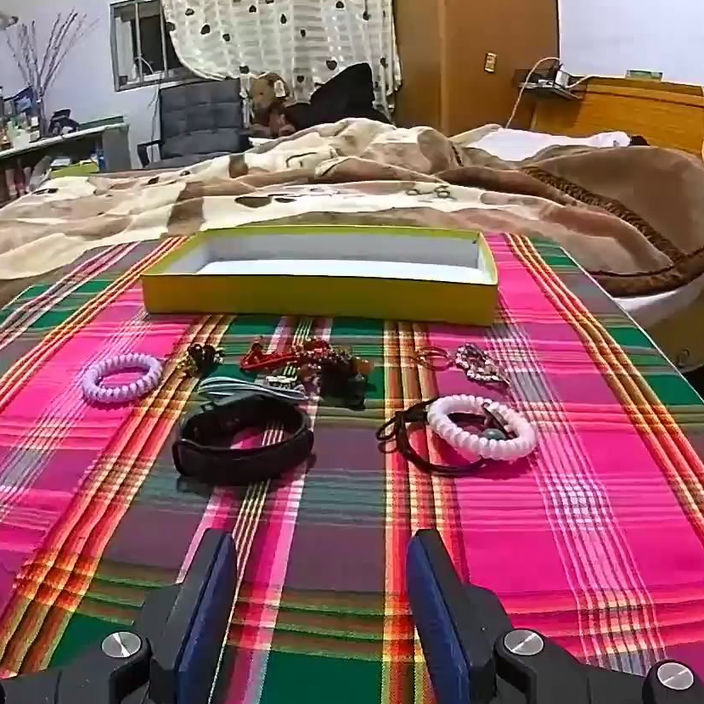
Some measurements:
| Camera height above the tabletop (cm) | 15.6 |
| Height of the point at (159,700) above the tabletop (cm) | 8.2 |
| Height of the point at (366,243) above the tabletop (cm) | 1.6 |
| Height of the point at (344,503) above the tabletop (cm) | 0.0 |
